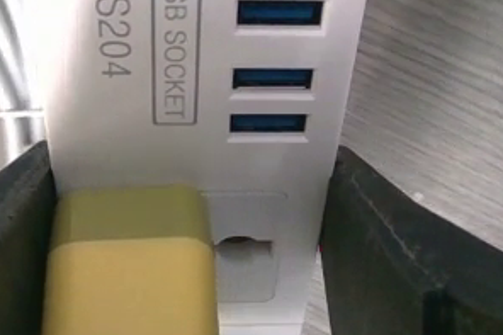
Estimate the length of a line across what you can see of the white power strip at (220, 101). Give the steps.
Actual size ≈ 4.9 cm
Edge pixels: (34, 66), (340, 124)
Size in the image = √((340 - 34)² + (124 - 66)²) = 311 px
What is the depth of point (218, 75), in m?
0.112
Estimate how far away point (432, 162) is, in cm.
23.0
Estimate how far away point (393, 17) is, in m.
0.224
